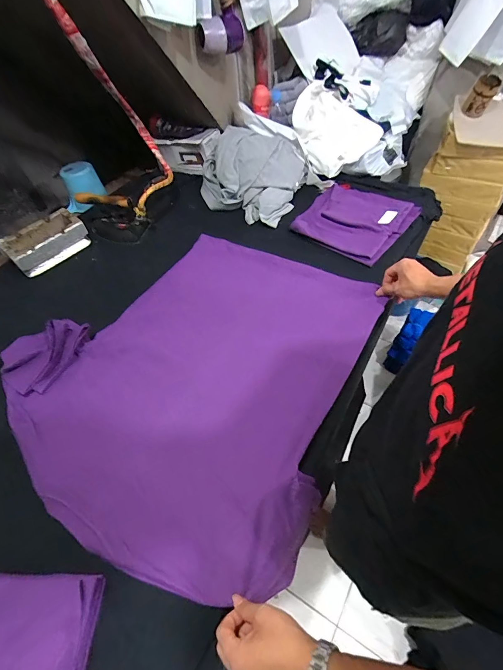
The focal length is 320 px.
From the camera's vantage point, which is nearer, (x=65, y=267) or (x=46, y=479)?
(x=46, y=479)

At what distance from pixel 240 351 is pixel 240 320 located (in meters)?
0.08

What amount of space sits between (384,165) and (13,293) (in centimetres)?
120.0

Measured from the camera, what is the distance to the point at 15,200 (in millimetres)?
1259

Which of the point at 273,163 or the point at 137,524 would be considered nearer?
the point at 137,524

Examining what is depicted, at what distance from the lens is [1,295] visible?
0.90 m

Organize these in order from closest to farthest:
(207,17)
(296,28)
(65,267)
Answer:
(207,17) → (65,267) → (296,28)

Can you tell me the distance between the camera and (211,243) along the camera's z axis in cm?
89.4

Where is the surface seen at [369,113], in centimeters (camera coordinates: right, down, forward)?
(39.7, -74.7, 109.4)

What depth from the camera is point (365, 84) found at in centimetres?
109.7

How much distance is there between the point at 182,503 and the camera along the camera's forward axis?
54.2 cm

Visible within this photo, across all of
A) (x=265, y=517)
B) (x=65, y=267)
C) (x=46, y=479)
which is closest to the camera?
(x=265, y=517)

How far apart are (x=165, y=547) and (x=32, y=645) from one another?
18.2 centimetres

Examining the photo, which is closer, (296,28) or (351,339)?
(351,339)

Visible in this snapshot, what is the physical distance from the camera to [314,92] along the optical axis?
1049mm

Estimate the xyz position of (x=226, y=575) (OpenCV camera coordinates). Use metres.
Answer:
(-0.036, 0.348, 0.470)

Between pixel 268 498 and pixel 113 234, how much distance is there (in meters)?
0.86

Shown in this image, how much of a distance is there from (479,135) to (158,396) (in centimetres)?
146.0

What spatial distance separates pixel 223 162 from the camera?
0.96m

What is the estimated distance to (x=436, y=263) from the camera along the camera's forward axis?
5.246ft

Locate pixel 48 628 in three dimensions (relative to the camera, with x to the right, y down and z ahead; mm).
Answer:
(-263, 381, 420)

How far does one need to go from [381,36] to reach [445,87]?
335 millimetres

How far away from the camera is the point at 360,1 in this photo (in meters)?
1.15
